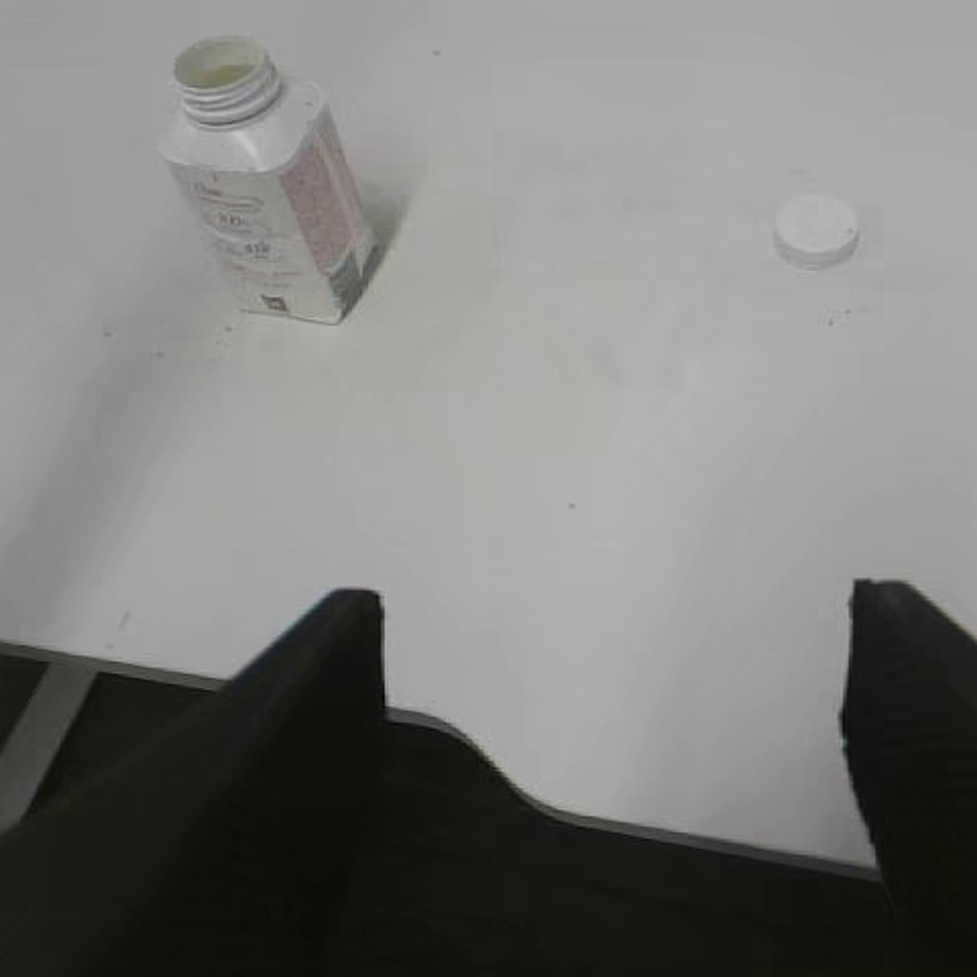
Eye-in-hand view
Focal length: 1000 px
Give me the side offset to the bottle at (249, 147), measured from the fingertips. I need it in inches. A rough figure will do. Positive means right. -5
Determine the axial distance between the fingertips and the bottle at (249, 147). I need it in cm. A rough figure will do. 31
